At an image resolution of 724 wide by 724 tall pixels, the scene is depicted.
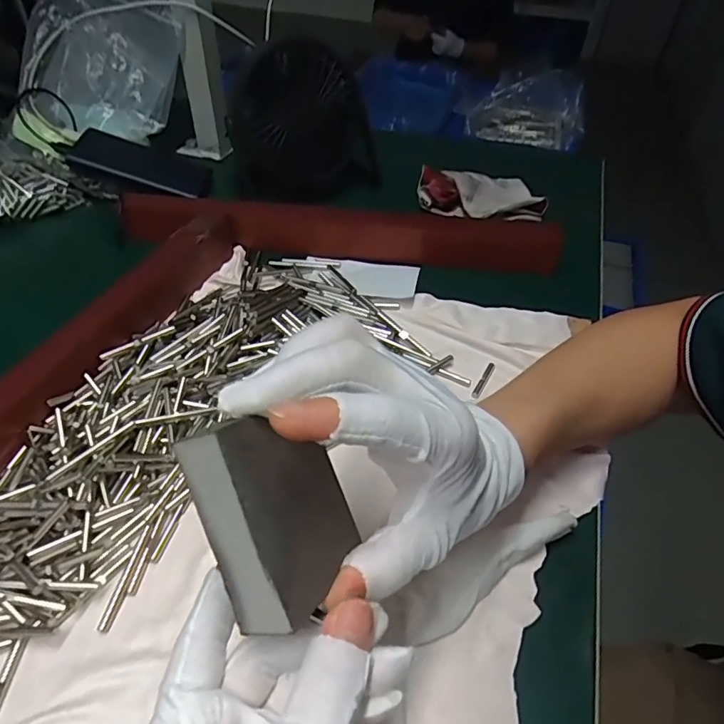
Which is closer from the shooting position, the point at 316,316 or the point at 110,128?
the point at 316,316

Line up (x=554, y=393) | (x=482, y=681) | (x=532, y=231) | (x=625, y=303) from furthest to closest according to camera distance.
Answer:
(x=625, y=303) → (x=532, y=231) → (x=554, y=393) → (x=482, y=681)

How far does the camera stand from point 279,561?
0.543 feet

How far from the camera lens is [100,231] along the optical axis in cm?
55.0

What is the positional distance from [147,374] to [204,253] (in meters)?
0.13

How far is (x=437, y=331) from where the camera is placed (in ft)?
1.32

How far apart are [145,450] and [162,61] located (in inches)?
17.72

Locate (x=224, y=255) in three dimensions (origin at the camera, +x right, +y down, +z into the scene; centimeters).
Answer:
(-12.4, -9.6, 46.6)

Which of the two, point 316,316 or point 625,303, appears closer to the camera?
point 316,316

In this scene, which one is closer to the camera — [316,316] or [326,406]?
[326,406]

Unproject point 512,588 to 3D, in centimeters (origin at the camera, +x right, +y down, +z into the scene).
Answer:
(7.9, 11.9, 27.2)

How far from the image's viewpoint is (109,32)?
1.780 ft

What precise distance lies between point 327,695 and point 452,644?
0.12 meters

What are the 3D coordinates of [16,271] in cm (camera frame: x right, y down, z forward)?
(-34.6, -9.0, 51.8)

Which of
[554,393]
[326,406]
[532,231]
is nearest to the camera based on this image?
[326,406]

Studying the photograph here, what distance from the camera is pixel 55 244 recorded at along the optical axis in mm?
529

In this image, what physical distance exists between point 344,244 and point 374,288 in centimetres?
6.6

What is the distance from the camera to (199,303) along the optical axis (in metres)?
0.42

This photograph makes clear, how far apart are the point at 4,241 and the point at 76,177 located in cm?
9.3

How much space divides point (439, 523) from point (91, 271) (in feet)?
1.64

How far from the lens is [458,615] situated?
0.26m

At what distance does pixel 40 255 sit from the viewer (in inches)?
20.67

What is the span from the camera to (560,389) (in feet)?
0.95
